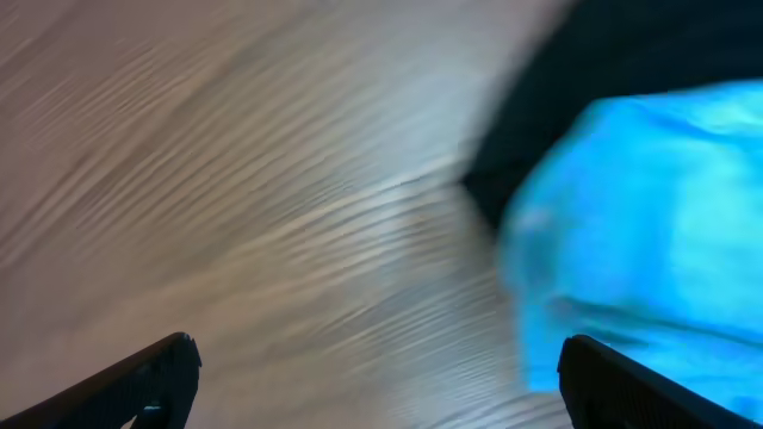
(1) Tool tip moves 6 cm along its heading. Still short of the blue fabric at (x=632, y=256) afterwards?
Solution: Yes.
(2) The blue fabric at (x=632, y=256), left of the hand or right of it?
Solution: Right.
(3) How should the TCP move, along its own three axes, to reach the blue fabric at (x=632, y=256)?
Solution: 13.8 cm to the right, 3.7 cm down, 11.0 cm forward.
